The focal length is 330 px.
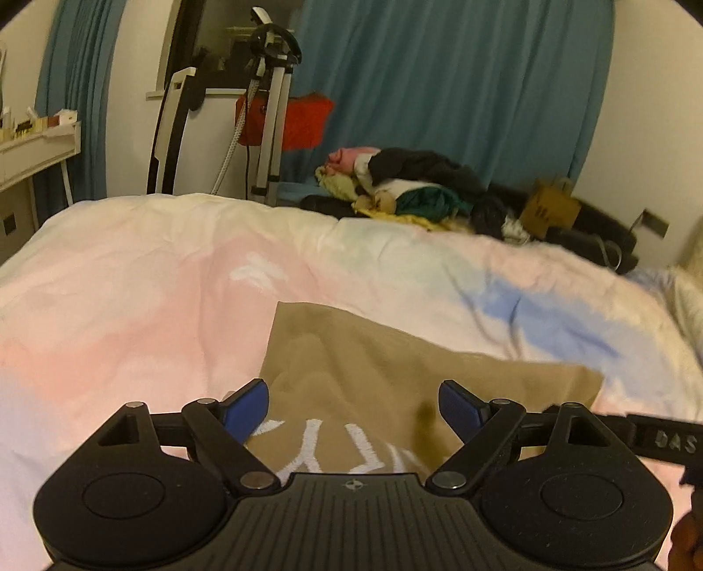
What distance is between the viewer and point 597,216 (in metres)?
1.323

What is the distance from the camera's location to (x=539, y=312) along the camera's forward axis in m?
0.427

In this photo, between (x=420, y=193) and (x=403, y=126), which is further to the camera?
(x=403, y=126)

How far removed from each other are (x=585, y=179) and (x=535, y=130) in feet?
1.668

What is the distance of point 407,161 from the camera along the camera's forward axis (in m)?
1.085

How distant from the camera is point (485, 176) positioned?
4.946 ft

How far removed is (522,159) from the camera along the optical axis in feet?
4.929

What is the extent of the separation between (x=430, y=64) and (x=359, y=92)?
0.375m

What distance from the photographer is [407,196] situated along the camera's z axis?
1105 millimetres

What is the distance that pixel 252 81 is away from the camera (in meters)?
0.809

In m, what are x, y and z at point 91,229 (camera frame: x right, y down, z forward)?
(-0.351, -0.106, 0.321)

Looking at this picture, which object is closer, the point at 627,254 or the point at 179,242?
the point at 179,242

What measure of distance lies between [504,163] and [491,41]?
67.6 cm

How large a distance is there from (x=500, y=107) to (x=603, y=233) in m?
0.823

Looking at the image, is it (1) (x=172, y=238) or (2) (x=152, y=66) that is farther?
(2) (x=152, y=66)

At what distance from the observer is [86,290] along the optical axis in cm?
24.7

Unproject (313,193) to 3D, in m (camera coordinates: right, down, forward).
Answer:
(-0.170, -0.454, 1.225)

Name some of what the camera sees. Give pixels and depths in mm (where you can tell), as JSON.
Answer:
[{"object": "tripod-like stand", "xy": [272, 110], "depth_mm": 811}, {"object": "red bag", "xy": [303, 121], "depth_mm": 988}, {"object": "shelf", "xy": [39, 141]}, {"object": "tan garment", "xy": [395, 369]}]
